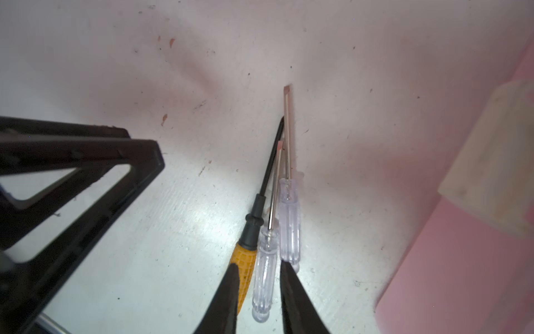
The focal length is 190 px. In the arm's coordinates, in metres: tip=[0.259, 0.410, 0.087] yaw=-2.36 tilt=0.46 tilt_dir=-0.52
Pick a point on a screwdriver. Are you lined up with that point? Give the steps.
Screwdriver: at (243, 255)
Spot straight below the gripper: (264, 228)
Gap right in the picture ≈ -0.016 m
Gap up in the picture ≈ -0.018 m
Picture right, in the arm's axes = (cos(yaw), sin(yaw)) = (cos(-2.36), sin(-2.36)) = (-0.710, -0.704)
Picture up, in the arm's axes = (-sin(yaw), cos(yaw)) = (0.704, -0.710)
Move = gap right × picture right + gap up × picture up = -0.016 × (-0.710, -0.704) + (-0.018) × (0.704, -0.710) = (-0.001, 0.024) m
Target = tip + move = (0.259, 0.410) + (-0.001, 0.024) = (0.258, 0.434) m
Distance to move = √((-0.001)² + 0.024²) = 0.024 m
Lined up (within 0.02 m)? 0.024 ≥ 0.02, so no
